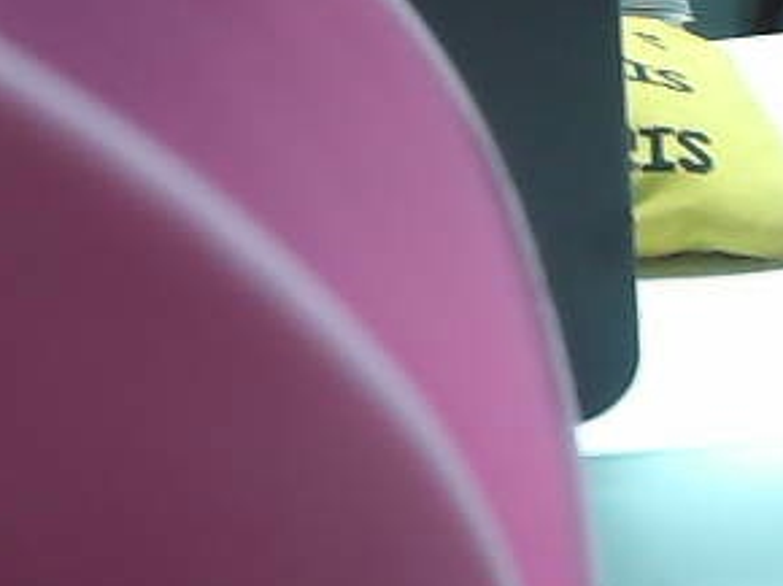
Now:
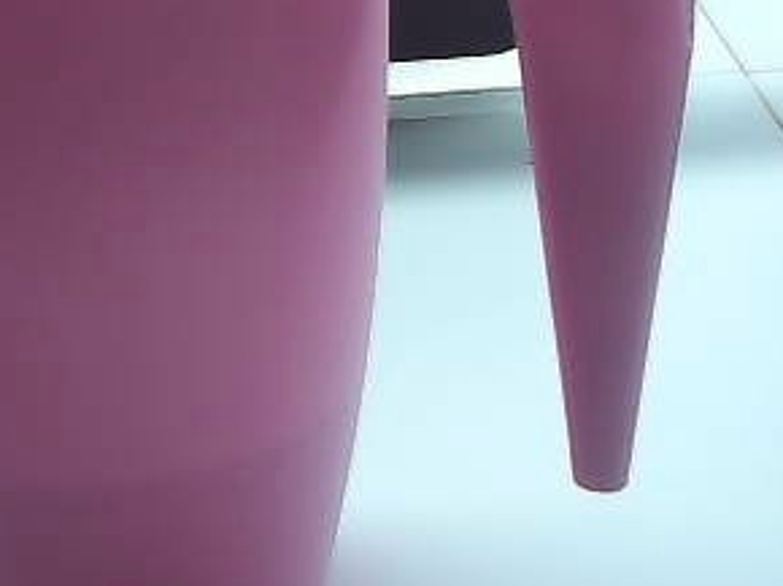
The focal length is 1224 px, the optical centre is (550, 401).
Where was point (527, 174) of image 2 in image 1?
out of view
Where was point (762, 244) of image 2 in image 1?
out of view
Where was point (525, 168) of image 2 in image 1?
out of view
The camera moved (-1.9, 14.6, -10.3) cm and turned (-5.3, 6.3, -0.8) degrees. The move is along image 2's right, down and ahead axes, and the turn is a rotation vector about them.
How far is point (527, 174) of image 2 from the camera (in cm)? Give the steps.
In image 1: out of view, so can't triangulate
Depth ≈ 56.5 cm
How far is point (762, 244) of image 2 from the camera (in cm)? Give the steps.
In image 1: out of view, so can't triangulate
Depth ≈ 49.5 cm
